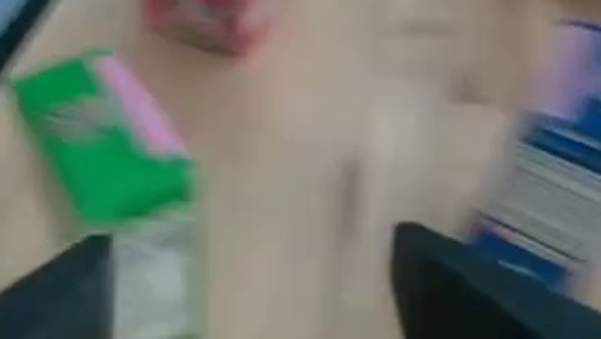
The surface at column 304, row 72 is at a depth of 42.6 centimeters.
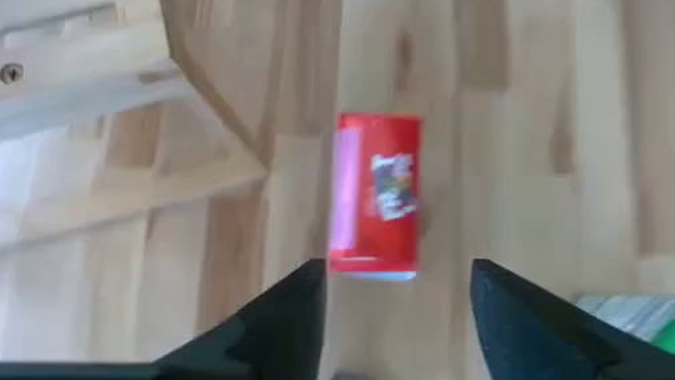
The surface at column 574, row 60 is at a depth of 32.9 centimeters.
